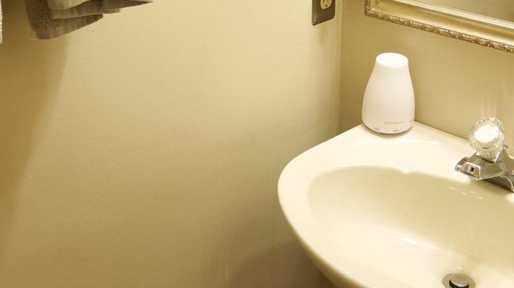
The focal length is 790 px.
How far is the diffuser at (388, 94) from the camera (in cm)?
145.6
